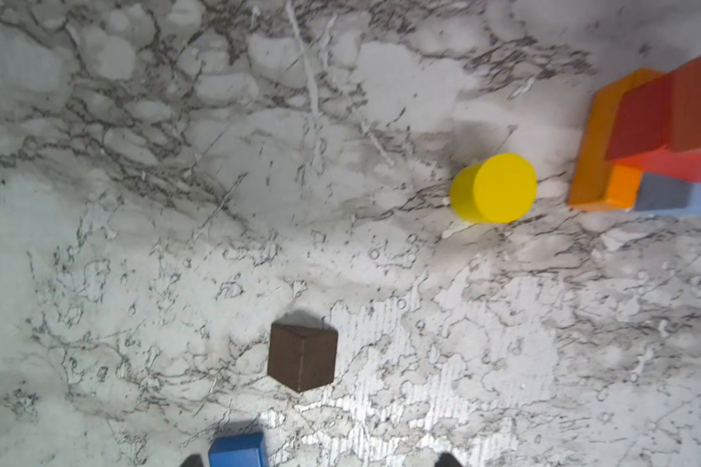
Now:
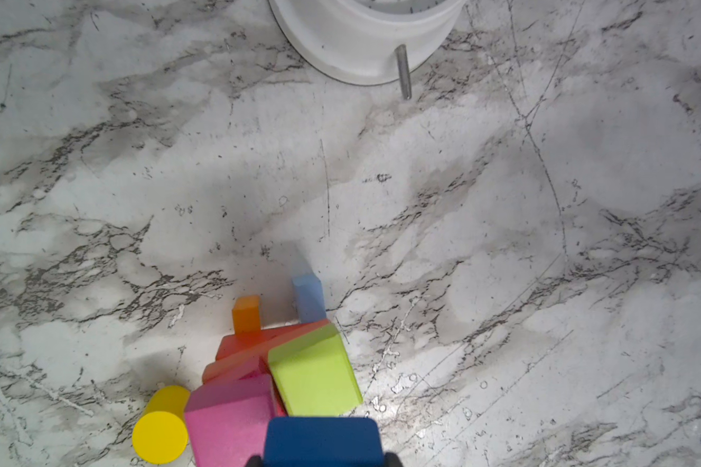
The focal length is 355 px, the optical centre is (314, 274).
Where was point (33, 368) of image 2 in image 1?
[358, 89]
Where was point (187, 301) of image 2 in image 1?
[539, 75]
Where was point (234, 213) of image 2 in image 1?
out of view
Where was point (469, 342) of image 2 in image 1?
out of view
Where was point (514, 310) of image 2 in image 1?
out of view
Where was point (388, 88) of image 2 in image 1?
out of view
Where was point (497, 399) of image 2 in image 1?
out of view
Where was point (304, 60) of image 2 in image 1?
out of view
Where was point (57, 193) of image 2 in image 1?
out of view
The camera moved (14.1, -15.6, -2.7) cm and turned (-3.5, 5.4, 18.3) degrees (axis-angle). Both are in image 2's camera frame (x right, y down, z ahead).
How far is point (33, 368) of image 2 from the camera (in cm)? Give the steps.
Match in image 1: (358, 89)
Lens distortion: small, but non-square pixels can throw off triangulation
Depth ≈ 21.0 cm
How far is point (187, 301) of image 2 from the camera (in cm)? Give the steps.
Match in image 1: (539, 75)
Lens distortion: small, but non-square pixels can throw off triangulation
Depth ≈ 21.7 cm
